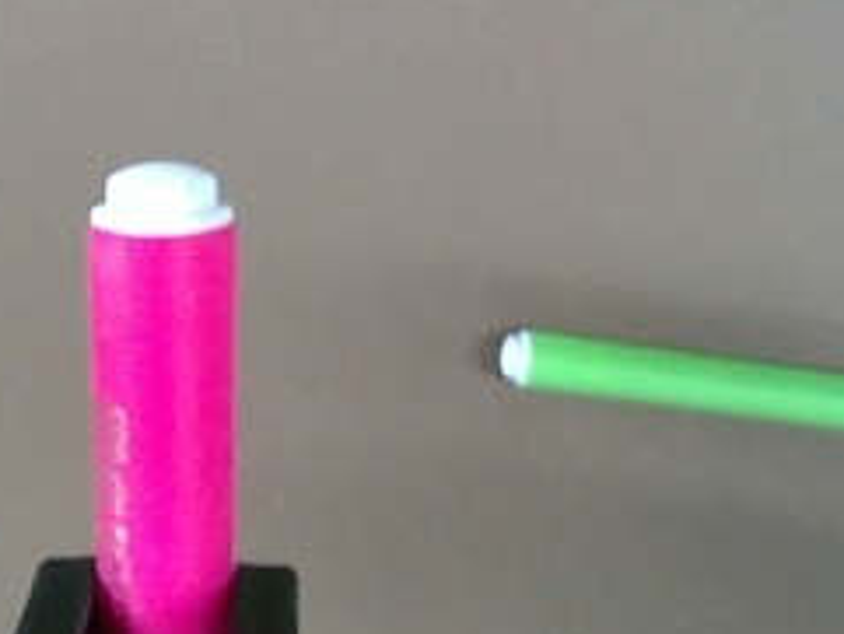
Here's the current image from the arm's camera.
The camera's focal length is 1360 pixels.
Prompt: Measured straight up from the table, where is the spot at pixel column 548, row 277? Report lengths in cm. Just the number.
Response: 0.0

